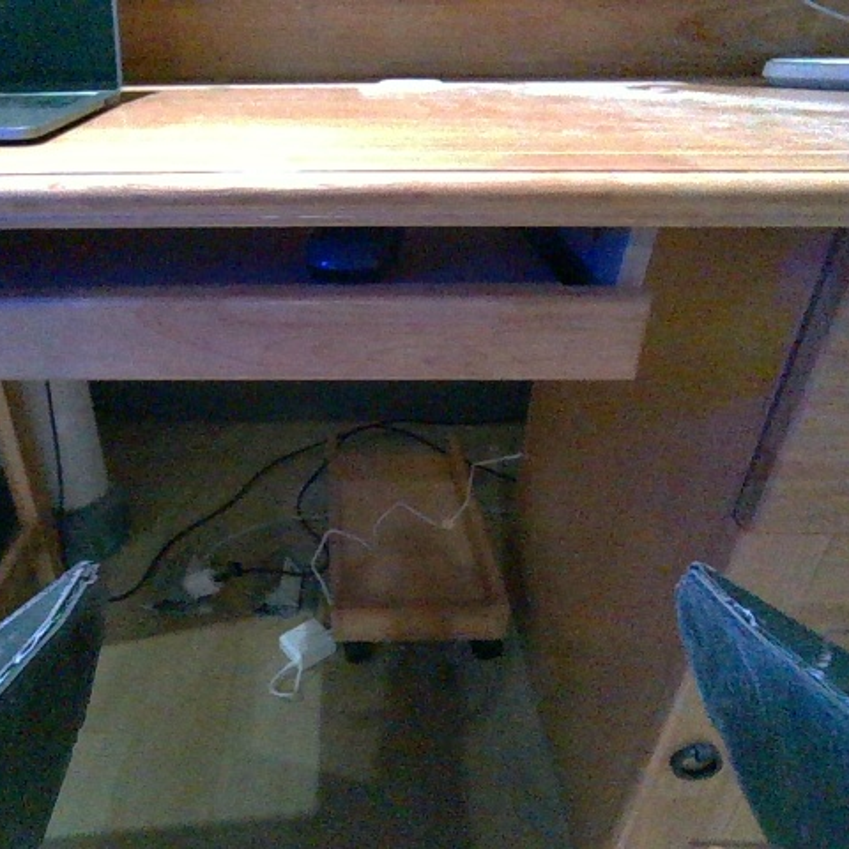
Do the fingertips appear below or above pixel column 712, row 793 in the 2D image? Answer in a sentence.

The fingertips appear above pixel column 712, row 793 in the 2D image.

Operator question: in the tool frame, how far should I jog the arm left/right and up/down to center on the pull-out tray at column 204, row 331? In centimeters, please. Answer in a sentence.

The in-plane displacement from the gripper axis to the pull-out tray at column 204, row 331 amounts to 7.6 cm to the left and 7.3 cm down.

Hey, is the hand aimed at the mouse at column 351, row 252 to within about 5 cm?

yes

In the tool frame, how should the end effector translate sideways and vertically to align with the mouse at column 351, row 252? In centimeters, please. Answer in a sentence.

The alignment correction needed for the mouse at column 351, row 252 in the gripper frame is 0.3 cm to the right and 3.6 cm down.

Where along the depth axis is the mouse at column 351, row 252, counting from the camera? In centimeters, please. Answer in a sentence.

The distance from the camera to the mouse at column 351, row 252 comes out to 37.9 cm.

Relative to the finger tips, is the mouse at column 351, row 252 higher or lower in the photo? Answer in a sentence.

The mouse at column 351, row 252 is higher in the photo.

